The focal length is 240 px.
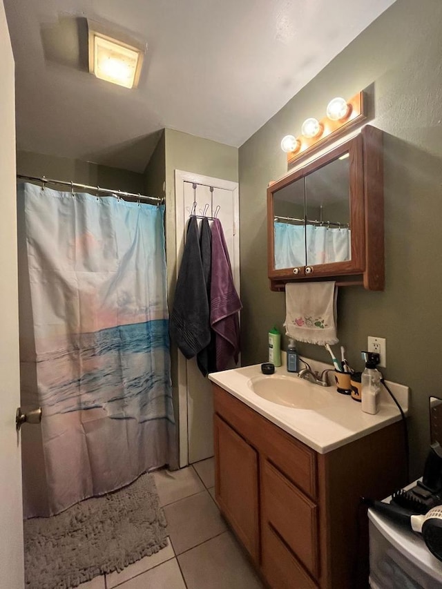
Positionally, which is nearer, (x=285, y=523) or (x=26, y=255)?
(x=285, y=523)

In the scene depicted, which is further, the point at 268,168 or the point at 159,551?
the point at 268,168

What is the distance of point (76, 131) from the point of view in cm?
173

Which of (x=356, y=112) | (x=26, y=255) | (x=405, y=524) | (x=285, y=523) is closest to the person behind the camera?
(x=405, y=524)

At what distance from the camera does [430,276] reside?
883 mm

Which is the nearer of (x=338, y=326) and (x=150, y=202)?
(x=338, y=326)

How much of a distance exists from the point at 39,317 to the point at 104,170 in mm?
1521

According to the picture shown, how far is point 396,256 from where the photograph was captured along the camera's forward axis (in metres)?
0.98

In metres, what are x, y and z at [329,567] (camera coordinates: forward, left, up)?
(0.76, -0.34, -0.85)

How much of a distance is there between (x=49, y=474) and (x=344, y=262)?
197 cm

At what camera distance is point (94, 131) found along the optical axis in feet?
5.69

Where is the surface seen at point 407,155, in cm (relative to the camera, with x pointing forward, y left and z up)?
(94, -72, 54)

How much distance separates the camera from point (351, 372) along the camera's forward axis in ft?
3.58

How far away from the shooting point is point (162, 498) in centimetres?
152

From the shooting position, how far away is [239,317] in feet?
6.39

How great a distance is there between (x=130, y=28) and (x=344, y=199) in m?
1.20

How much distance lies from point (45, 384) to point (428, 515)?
5.58 ft

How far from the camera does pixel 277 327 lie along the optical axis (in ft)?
5.22

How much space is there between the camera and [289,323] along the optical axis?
1389 millimetres

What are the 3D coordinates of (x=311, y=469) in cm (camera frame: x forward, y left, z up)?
(78, -29, -56)

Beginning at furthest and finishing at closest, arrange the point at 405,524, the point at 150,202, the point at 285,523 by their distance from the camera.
1. the point at 150,202
2. the point at 285,523
3. the point at 405,524

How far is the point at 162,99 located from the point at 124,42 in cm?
36

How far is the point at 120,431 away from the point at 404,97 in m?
2.27
